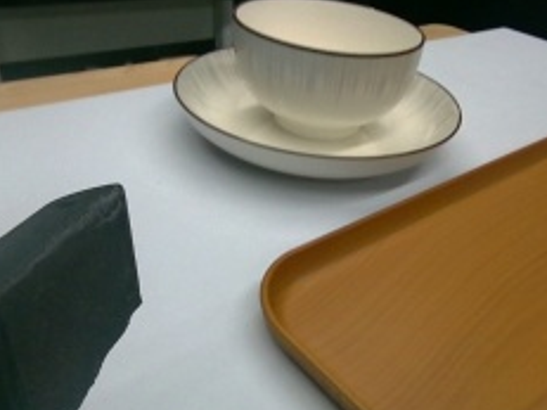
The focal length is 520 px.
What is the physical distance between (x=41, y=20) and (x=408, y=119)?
148.2 centimetres

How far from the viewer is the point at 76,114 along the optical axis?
1.152 feet

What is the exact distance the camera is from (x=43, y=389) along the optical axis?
68 mm

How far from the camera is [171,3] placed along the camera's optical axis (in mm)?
1688

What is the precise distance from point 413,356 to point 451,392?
1.9cm

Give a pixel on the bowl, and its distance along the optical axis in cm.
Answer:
(327, 58), 26.4 cm

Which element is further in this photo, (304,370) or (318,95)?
(318,95)

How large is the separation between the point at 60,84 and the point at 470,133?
0.327m

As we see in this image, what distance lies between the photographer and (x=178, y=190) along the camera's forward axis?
0.920 feet

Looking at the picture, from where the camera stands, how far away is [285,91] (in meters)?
0.283

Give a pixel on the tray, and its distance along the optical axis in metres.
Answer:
[538, 340], 0.196 metres

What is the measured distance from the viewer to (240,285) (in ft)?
0.718

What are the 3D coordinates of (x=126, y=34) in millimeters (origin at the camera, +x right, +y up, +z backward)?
(-446, 524, -1670)

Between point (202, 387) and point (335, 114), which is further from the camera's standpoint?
point (335, 114)

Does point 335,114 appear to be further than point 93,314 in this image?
Yes

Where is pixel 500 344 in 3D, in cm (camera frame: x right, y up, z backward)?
(9.0, -5.5, -19.3)

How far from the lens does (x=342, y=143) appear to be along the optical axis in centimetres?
32.2

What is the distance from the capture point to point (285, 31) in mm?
353

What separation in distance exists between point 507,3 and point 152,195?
1.000m
